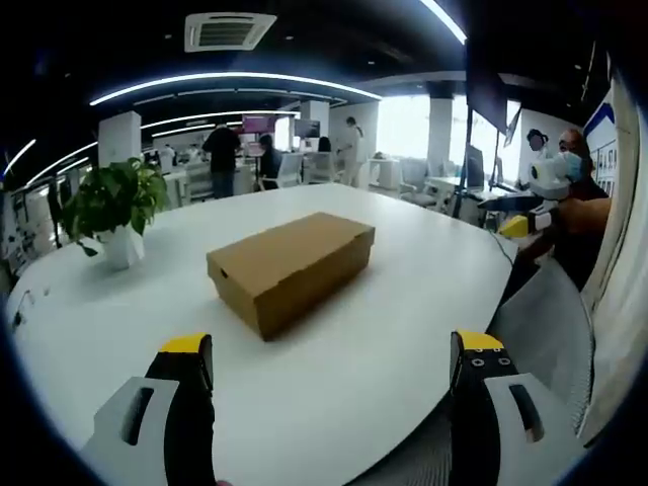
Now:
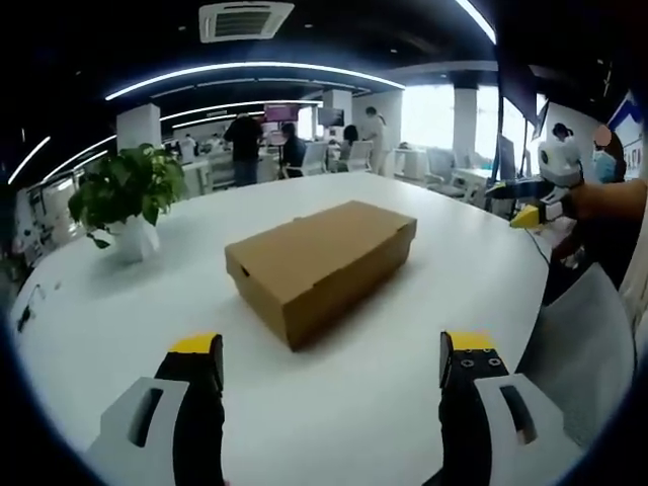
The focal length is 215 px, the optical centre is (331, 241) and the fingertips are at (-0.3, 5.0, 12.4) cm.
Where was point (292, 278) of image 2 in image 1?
[263, 276]
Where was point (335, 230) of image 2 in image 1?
[301, 238]
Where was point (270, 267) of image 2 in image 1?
[245, 268]
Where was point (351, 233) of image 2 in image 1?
[314, 240]
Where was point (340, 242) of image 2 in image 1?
[304, 248]
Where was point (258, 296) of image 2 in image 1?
[236, 295]
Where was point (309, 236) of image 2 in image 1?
[279, 243]
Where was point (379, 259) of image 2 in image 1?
[338, 262]
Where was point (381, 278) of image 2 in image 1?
[340, 280]
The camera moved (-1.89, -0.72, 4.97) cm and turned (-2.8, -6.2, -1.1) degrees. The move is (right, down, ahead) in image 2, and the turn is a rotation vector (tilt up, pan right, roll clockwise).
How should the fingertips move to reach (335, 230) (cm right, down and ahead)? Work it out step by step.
Match in image 1: (301, 238)
Lens distortion: too large to triangulate
Estimated depth ≈ 33.6 cm
Right of the camera = (x - centre x) * depth / focal length = (335 - 331) * 33.6 / 215 = 0.6 cm
Down from the camera = (y - centre y) * depth / focal length = (230 - 241) * 33.6 / 215 = -1.7 cm
From the fingertips = (right, down, depth) - fingertips = (0.6, -1.7, 33.6) - (-0.3, 5.0, 12.4) = (0.9, -6.7, 21.2) cm
Between the fingers? no
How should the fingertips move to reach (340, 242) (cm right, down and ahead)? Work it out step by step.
Match in image 1: (304, 248)
Lens distortion: small
Corrected for the turn = (304, 248) rotated by (2.8, 6.2, 1.1) degrees = (327, 237)
Shift in x = 327 - 340 = -13 px
Pixels from centre = 327 - 331 = -4 px
Depth = (focal length * move right - pixels from centre * move ahead) / shift = (215 * (-1.89) - (-4) * 4.97) / (-13) = (-406.35 - (-19.88)) / (-13) = -386.47 / (-13) = 29.7 cm
Right of the camera = (x - centre x) * depth / focal length = (340 - 331) * 29.7 / 215 = 1.2 cm
Down from the camera = (y - centre y) * depth / focal length = (242 - 241) * 29.7 / 215 = 0.1 cm
From the fingertips = (right, down, depth) - fingertips = (1.2, 0.1, 29.7) - (-0.3, 5.0, 12.4) = (1.5, -4.9, 17.3) cm
Between the fingers? no
